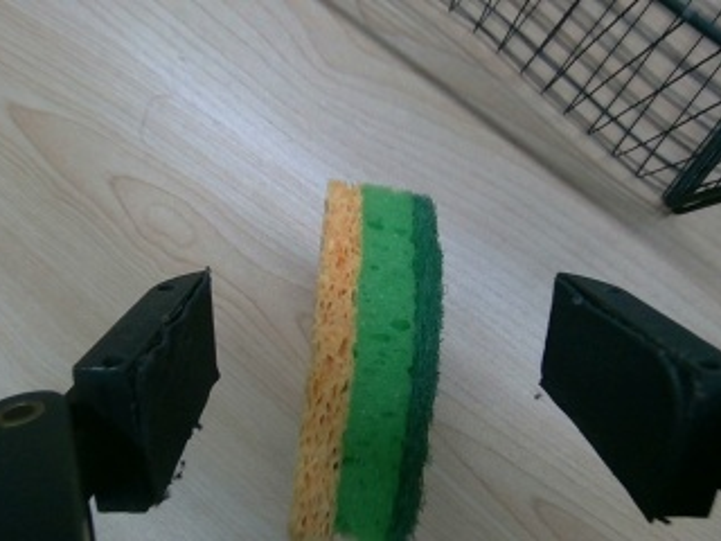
How far is the upright sponge seen at (377, 361) from me, looking through this camera (centimetres)? Format: JSON
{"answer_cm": 9.8}
Pixel (429, 86): less than 29 cm from camera? Format: JSON
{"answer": true}
Estimate depth: pixel (697, 355). Answer in centimetres. Format: JSON
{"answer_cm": 7.0}
From the camera, how far is pixel (41, 86) (centimetres)? Format: JSON
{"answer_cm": 20.2}
From this vantage point, how far off is pixel (404, 314) (centimetres)? Format: JSON
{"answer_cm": 10.1}
Tell me if pixel (670, 343) is beyond 10 cm from the camera. Format: JSON
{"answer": false}
Measure how much further back pixel (179, 113) is relative to pixel (363, 377). Answer in centimetres. Format: JSON
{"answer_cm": 10.7}
